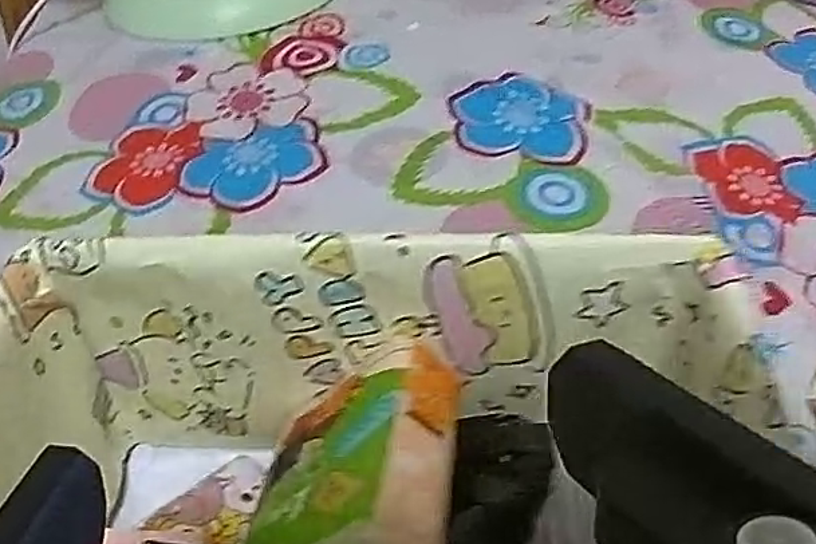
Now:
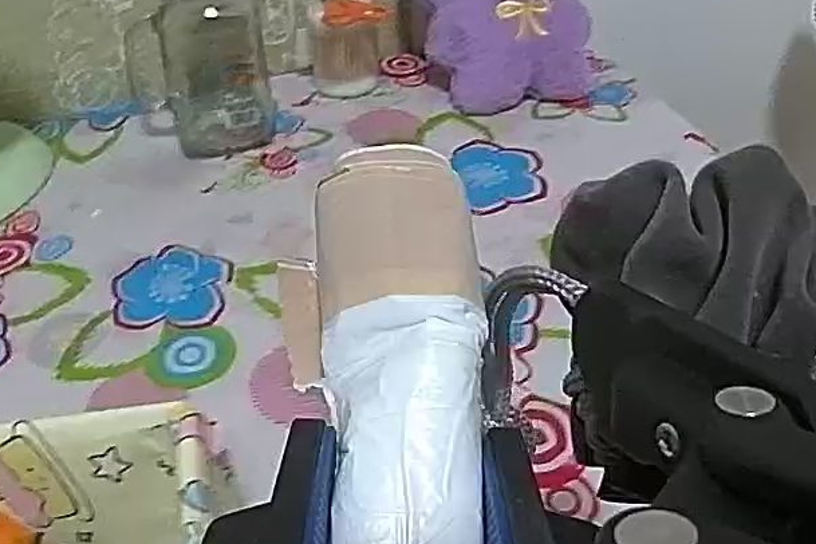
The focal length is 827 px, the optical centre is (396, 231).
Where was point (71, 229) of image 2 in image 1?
[386, 39]
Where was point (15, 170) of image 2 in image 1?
out of view
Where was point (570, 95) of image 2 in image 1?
out of view
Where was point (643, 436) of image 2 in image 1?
on the gripper
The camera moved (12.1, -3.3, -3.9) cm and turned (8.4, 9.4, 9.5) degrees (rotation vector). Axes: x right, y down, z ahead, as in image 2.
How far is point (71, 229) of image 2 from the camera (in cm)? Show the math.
In image 1: (386, 39)
Lens distortion: too large to triangulate
Estimated depth ≈ 53.4 cm
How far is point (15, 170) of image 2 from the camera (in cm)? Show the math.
In image 1: out of view, so can't triangulate
Estimated depth ≈ 57.8 cm
